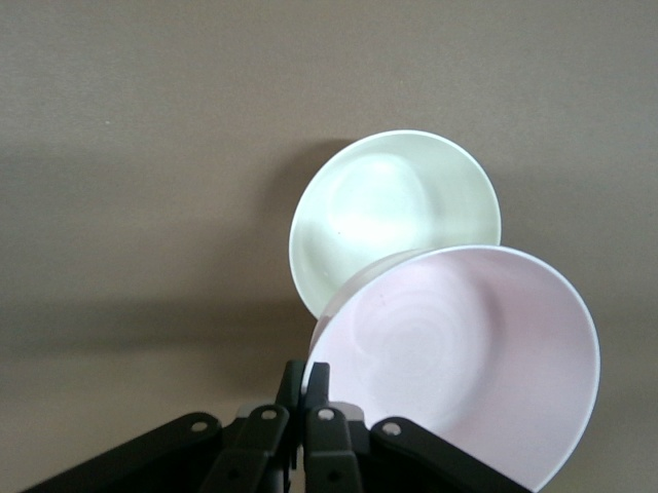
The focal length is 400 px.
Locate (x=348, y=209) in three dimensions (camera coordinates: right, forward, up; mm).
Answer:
(10, 241, 25)

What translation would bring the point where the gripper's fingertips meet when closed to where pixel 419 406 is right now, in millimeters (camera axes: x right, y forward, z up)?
(53, 28, -13)

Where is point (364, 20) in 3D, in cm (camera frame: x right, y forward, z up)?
(1.8, 22.1, 12.9)

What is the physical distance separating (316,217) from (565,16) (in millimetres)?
199

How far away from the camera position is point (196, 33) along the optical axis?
0.677 feet

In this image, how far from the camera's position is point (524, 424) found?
17.1cm

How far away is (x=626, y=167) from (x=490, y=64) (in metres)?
0.13

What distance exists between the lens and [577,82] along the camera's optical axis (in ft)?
0.84

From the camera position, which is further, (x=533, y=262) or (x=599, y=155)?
(x=599, y=155)

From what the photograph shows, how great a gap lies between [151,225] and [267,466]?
0.17m

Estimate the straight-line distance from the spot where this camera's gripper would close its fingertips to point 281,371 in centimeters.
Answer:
10.1

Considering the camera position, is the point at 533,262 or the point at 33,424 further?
the point at 33,424

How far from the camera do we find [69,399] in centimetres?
23.7

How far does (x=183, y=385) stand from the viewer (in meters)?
0.25

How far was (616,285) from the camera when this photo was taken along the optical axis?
303 mm

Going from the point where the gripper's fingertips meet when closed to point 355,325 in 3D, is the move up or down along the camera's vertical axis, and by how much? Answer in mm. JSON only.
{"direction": "up", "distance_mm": 28}

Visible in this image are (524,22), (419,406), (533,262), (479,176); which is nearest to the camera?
(533,262)

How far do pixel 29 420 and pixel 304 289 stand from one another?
0.605 ft

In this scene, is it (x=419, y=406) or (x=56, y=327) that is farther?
(x=56, y=327)

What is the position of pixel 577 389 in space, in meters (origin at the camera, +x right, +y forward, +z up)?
(0.101, 0.163, -0.057)

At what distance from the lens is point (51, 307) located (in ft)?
0.73

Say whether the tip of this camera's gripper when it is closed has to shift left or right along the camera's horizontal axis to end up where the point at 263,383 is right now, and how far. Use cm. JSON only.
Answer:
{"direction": "left", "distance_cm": 3.4}

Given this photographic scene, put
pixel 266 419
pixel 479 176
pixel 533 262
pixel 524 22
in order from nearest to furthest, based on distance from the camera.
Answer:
pixel 266 419 < pixel 533 262 < pixel 479 176 < pixel 524 22

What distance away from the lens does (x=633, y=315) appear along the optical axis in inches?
12.42

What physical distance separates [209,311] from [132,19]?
0.16 metres

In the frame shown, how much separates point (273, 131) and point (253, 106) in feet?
0.06

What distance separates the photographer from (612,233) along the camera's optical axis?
0.29 metres
